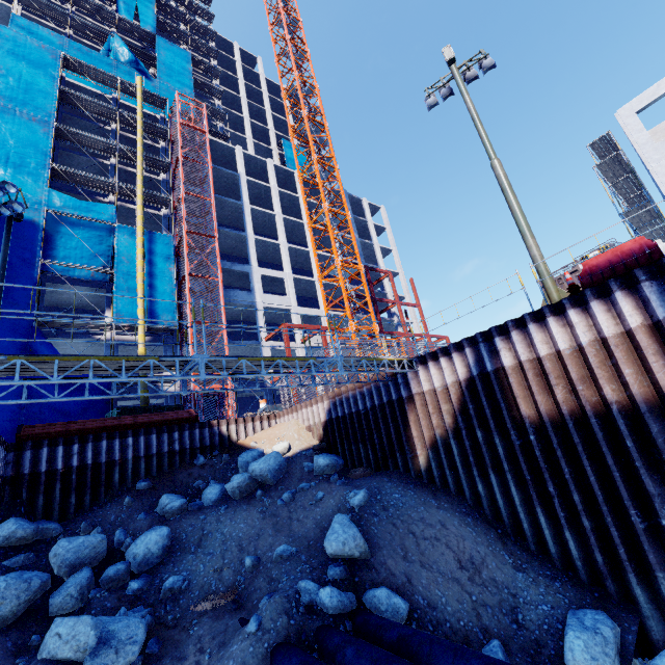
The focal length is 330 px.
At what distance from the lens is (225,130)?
146 feet

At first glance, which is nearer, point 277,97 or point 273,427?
point 273,427

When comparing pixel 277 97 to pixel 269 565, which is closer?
pixel 269 565

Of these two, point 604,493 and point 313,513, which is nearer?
point 604,493

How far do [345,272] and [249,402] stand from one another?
1589 centimetres

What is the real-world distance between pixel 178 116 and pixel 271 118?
24103 mm

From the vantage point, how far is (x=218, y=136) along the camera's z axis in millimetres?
41281

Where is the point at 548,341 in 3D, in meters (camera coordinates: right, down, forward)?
(5.83, 0.24, 8.99)

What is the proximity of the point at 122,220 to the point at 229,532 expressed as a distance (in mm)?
28883

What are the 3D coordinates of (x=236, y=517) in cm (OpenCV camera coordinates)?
(-348, 672, 1205)

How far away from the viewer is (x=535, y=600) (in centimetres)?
780

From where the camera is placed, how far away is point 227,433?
1812 cm

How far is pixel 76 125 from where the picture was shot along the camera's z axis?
28844mm

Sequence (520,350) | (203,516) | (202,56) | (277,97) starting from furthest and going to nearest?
(277,97), (202,56), (203,516), (520,350)

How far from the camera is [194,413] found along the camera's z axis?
17.8 meters

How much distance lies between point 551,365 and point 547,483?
3.11 metres

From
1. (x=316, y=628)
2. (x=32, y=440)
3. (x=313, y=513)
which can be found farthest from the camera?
(x=32, y=440)

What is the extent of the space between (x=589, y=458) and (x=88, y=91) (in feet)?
144

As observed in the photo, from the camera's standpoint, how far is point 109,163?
28547 mm

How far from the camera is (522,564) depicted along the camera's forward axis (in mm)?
8602

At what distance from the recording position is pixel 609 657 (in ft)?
20.0

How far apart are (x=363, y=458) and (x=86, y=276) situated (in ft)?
73.1

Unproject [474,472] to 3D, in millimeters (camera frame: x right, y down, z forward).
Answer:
(4382, 4318, 10273)
